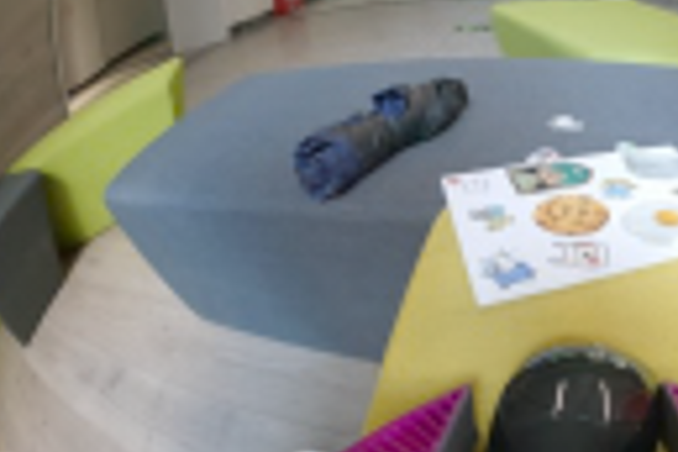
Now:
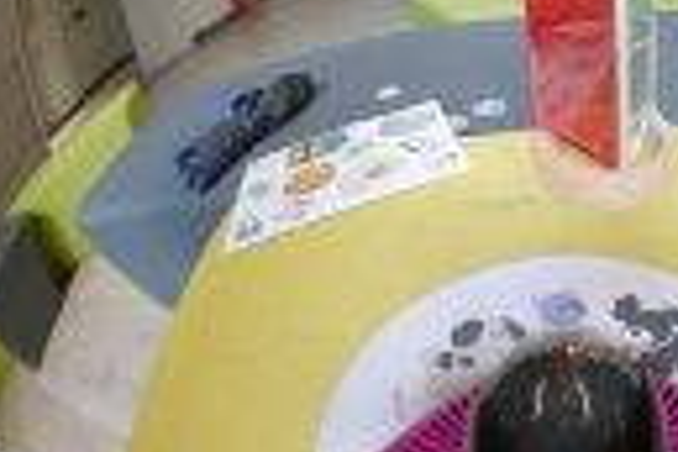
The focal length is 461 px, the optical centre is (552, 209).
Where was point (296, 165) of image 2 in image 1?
[534, 193]
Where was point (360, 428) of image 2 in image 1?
out of view
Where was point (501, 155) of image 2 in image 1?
out of view
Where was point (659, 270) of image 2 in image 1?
out of view
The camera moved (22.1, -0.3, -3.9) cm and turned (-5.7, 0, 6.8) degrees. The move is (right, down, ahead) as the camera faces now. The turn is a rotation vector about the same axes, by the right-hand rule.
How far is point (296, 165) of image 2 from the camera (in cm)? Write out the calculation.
In image 1: (534, 193)
Lens distortion: too large to triangulate
Estimated depth: about 37.8 cm
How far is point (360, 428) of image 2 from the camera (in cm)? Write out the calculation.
In image 1: out of view, so can't triangulate
Estimated depth: about 18.8 cm
